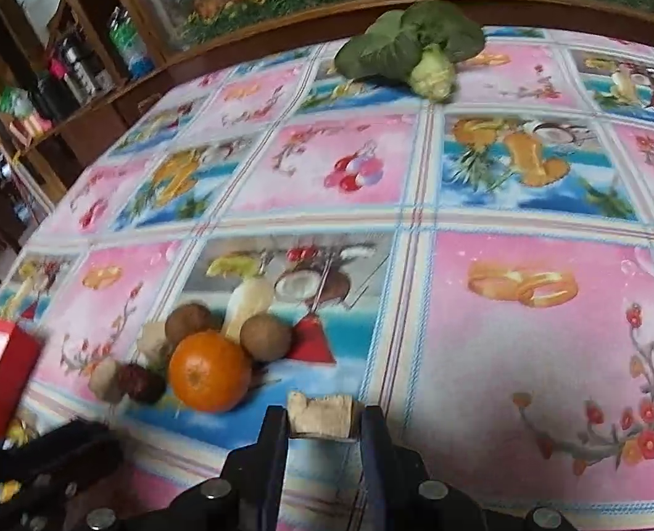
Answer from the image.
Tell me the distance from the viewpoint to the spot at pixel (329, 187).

0.242 m

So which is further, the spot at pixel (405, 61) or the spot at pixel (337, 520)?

the spot at pixel (405, 61)

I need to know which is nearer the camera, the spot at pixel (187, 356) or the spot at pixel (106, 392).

the spot at pixel (187, 356)

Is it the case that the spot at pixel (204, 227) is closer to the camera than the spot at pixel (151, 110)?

yes

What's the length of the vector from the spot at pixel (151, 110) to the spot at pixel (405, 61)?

0.424 m

